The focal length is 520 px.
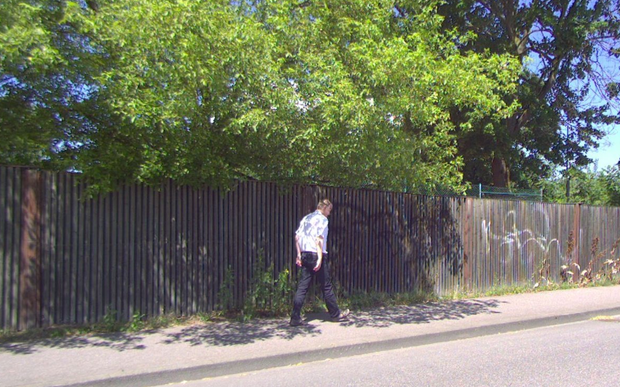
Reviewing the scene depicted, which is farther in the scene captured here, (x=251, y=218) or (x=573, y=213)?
(x=573, y=213)

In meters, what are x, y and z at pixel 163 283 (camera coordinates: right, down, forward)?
(-2.12, 1.27, 7.83)

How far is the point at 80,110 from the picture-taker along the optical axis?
8.29m

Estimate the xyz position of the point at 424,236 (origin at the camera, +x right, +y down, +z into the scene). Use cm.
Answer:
(235, 84, 1039)

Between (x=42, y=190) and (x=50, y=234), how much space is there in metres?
0.56

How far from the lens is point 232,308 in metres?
8.12

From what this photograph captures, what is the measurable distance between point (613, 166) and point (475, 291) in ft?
97.3

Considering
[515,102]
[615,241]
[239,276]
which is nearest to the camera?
[515,102]

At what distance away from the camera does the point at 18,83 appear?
9551 millimetres

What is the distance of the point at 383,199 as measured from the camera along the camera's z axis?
32.5ft

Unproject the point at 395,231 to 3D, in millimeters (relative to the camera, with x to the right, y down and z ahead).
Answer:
(1680, 702, 10002)

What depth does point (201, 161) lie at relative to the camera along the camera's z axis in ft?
26.0

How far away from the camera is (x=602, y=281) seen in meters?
12.4

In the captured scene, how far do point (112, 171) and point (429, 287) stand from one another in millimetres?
6145

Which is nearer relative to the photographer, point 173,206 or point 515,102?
point 515,102

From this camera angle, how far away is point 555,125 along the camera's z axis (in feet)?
78.1

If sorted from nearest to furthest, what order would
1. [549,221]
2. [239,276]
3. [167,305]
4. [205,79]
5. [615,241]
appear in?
[205,79] → [167,305] → [239,276] → [549,221] → [615,241]

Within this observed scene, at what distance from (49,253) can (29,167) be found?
1091 mm

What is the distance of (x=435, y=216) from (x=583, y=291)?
3.84 metres

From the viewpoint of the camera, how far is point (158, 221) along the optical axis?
780 cm

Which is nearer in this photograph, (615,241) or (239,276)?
(239,276)

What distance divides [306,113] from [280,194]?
140cm

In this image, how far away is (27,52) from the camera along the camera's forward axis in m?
5.16
